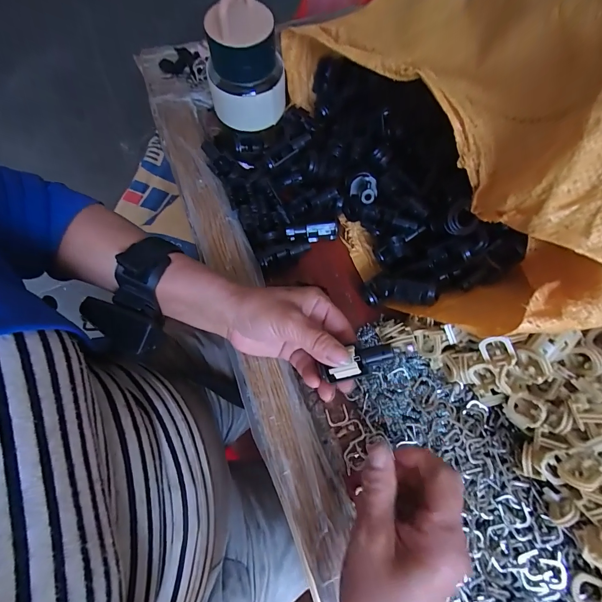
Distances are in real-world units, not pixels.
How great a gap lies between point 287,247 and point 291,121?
0.16 meters

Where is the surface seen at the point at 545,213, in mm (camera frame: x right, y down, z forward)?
(129, -46, 173)

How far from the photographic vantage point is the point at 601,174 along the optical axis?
16.7 cm

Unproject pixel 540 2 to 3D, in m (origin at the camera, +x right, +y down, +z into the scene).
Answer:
(0.188, -0.234, 0.258)

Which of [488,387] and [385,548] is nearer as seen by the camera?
[385,548]

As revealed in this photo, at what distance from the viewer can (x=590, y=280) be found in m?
0.22

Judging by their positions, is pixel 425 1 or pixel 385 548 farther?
pixel 425 1

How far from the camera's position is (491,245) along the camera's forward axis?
279 millimetres

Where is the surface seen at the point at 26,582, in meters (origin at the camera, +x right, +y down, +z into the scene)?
(-0.107, 0.110, 0.126)

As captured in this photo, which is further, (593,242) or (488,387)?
(488,387)

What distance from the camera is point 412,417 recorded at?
27.7 cm

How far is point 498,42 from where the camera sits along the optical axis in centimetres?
28.2

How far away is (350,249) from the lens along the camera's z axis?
0.34 meters

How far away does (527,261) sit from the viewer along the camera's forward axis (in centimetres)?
26.7

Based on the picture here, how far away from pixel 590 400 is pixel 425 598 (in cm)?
17.4

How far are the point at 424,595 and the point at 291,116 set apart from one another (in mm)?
419

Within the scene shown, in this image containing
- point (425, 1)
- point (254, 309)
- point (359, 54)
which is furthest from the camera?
point (425, 1)

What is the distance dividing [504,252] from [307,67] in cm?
29.3

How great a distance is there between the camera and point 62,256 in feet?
0.86

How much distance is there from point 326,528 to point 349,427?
77 mm

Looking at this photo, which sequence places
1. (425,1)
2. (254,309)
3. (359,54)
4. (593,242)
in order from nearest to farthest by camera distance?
(593,242) → (254,309) → (359,54) → (425,1)

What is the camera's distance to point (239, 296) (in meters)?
0.25

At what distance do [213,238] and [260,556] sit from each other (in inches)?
12.83
